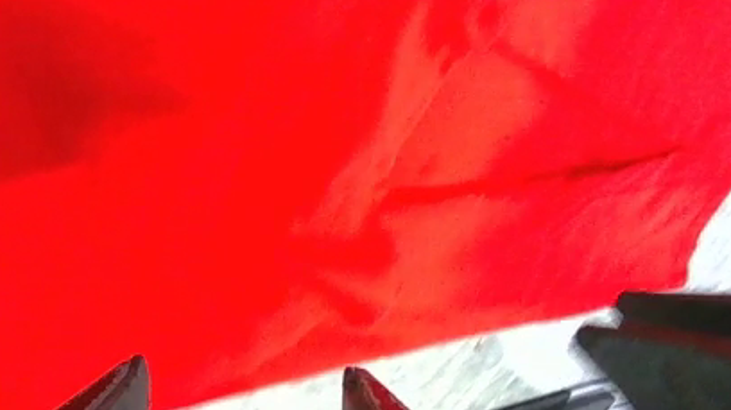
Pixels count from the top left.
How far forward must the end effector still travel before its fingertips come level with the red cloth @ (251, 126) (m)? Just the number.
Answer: 0.104
